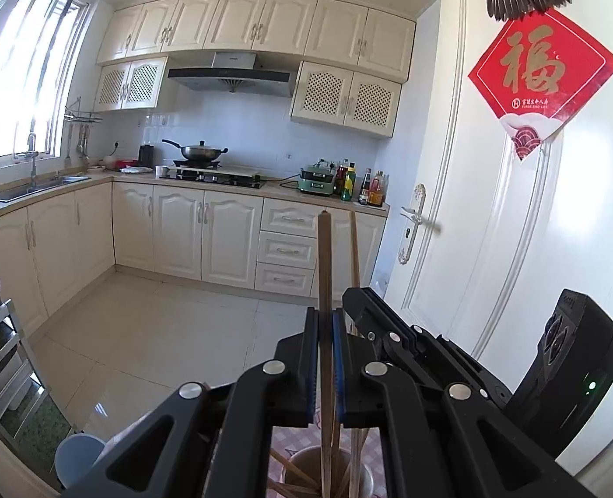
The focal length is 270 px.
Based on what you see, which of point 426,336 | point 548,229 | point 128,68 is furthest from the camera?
point 128,68

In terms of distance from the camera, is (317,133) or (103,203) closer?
(103,203)

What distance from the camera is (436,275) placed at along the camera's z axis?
64.7 centimetres

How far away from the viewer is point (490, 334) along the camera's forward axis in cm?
43.7

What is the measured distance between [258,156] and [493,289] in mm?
1992

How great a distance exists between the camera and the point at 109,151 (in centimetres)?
195.3

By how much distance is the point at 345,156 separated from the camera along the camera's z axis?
209.8cm

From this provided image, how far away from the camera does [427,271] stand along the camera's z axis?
0.690 metres

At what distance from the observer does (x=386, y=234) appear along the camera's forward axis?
1733 mm

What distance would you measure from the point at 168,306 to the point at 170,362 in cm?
52.5

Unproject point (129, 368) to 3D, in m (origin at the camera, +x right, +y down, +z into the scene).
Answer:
(-0.897, 0.592, 1.043)

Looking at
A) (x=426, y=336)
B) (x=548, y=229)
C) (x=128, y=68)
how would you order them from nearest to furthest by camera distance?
(x=426, y=336), (x=548, y=229), (x=128, y=68)

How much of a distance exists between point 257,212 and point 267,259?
1.068 feet

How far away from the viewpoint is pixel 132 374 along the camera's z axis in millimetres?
1018

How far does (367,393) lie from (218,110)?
7.652 feet

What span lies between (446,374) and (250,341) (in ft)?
4.829

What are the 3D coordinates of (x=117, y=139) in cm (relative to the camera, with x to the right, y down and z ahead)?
(-181.3, -102.5, 194.9)

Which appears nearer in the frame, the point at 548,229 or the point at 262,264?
the point at 548,229

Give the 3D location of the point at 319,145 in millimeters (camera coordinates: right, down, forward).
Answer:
(94, -833, 2069)

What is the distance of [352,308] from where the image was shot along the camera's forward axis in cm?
17.0

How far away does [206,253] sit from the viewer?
1.804 m

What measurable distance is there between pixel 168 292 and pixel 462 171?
189.0 centimetres

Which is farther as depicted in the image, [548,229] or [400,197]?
[400,197]
